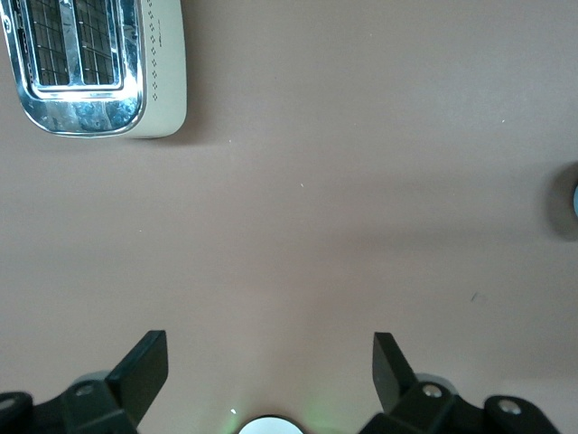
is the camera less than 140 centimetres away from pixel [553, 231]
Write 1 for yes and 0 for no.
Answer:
1
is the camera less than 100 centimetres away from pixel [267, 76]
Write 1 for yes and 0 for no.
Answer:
1
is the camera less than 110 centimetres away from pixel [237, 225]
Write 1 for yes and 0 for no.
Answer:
1
